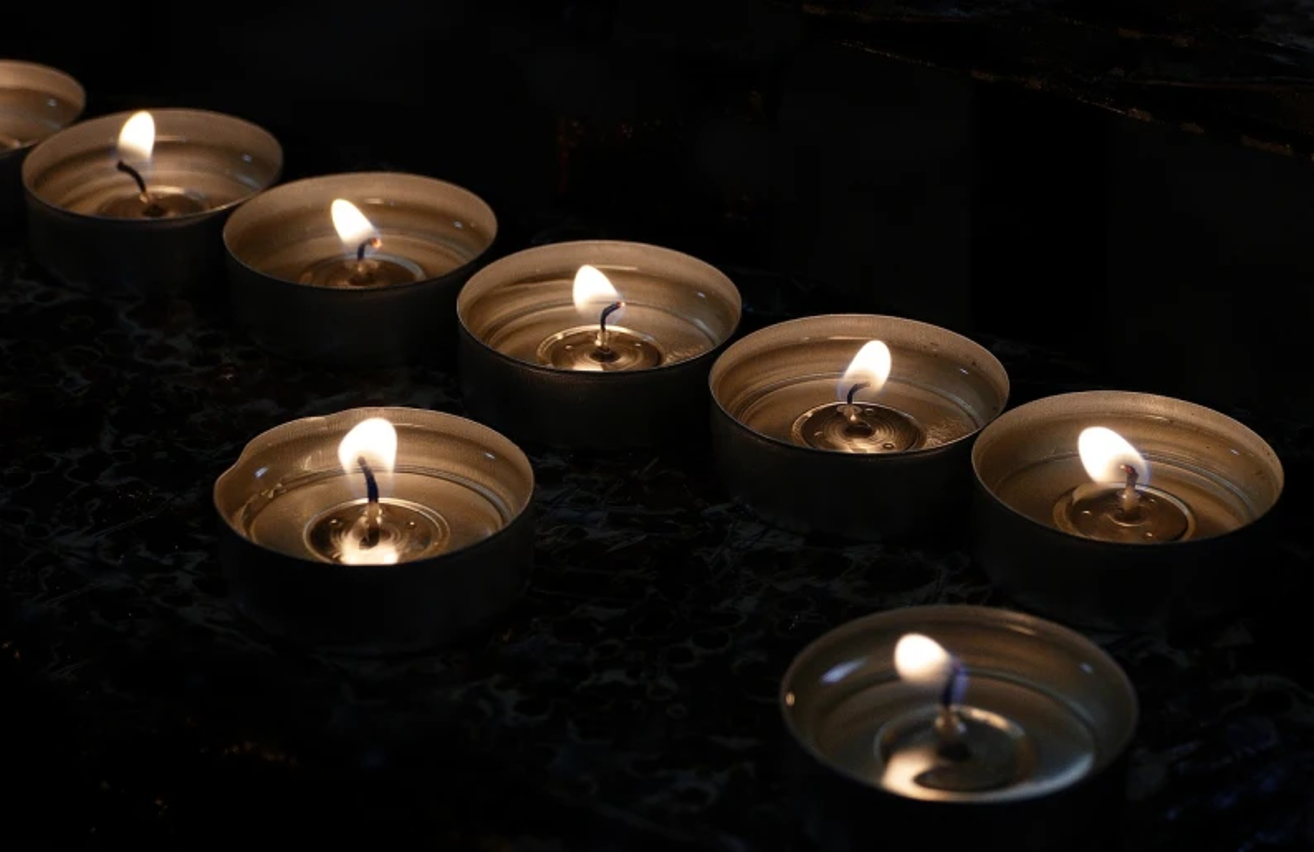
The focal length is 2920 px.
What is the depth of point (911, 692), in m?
0.32
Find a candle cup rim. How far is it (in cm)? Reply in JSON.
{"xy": [955, 617], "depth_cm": 32.3}
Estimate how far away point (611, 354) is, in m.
0.39
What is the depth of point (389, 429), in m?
0.35
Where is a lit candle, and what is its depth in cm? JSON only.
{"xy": [954, 722], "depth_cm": 31.2}
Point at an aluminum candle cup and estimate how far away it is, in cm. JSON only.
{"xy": [376, 528], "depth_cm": 34.7}
